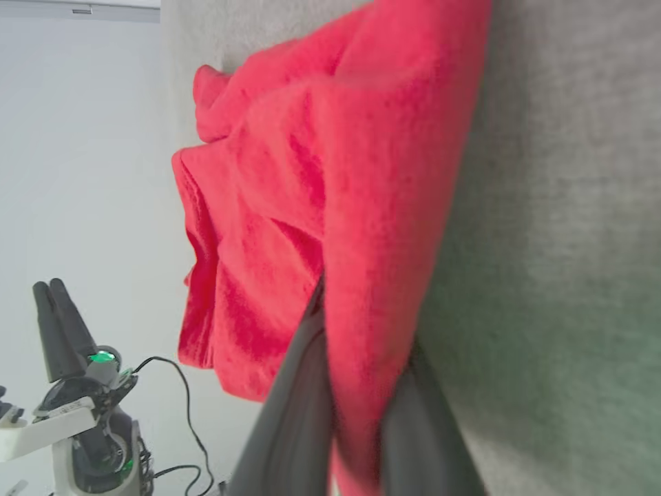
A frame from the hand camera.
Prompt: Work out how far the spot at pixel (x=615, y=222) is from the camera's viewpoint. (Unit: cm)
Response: 6.2 cm

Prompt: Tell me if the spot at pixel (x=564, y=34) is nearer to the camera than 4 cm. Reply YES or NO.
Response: NO

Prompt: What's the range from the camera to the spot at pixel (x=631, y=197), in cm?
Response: 5.9 cm

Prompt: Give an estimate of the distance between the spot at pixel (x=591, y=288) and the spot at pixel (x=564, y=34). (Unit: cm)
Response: 5.3 cm

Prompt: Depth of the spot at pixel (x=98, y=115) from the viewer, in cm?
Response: 76.0 cm

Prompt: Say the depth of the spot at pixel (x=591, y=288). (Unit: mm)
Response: 70 mm

